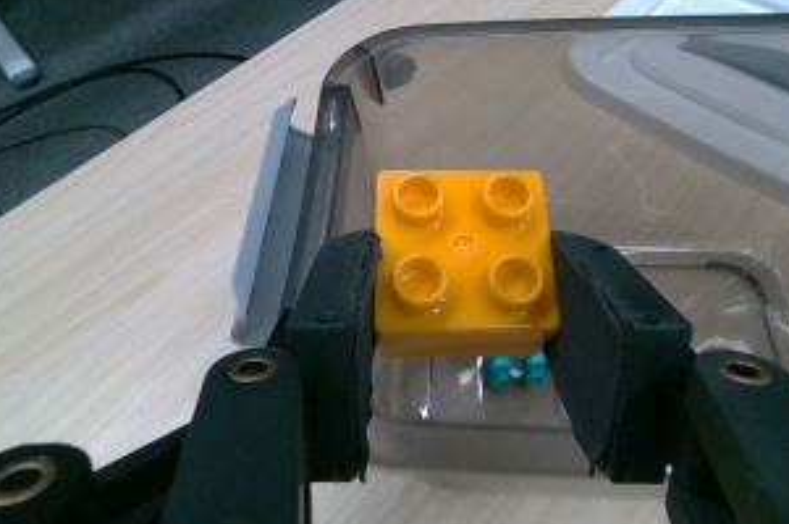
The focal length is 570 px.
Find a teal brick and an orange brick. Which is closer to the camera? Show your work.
Teal brick: pixel (515, 370), depth ≈ 26.9 cm
Orange brick: pixel (462, 258), depth ≈ 10.2 cm
Compare the depths: 10.2 < 26.9
Closer to the camera: orange brick
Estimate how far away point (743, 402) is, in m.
0.064
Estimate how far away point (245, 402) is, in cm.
6.5
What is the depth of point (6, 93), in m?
1.409
